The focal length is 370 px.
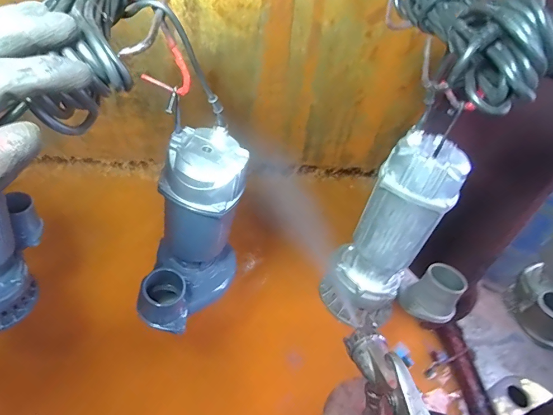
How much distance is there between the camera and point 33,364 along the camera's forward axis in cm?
114.3

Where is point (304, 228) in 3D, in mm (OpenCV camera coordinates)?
(140, 107, 1905)

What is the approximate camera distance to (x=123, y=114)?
1352mm

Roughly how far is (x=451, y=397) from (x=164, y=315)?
1.073m

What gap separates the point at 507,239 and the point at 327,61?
0.768 m

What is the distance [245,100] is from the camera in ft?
4.392

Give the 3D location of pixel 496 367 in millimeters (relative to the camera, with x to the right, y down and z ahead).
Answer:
(1044, 759, 1829)

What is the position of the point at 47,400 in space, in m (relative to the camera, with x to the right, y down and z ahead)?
(-0.703, 0.594, 1.096)

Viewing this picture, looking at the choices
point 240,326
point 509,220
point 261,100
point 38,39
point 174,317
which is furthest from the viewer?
point 261,100

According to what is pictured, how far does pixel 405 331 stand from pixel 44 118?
1.360 meters

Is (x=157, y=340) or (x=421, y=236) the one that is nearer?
(x=421, y=236)

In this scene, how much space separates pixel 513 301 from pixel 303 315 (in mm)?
542

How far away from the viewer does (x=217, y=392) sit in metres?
1.147

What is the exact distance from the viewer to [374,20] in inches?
46.07

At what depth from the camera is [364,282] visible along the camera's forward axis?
2.449ft

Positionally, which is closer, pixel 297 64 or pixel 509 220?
pixel 509 220

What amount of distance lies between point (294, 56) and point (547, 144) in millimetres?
752

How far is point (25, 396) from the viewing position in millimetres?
1087

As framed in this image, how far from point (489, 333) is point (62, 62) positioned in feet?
7.264

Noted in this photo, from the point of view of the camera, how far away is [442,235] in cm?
120.3

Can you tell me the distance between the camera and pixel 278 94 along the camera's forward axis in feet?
4.365

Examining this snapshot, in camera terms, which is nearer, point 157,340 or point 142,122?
point 157,340

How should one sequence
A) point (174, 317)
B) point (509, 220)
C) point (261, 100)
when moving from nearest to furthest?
1. point (174, 317)
2. point (509, 220)
3. point (261, 100)
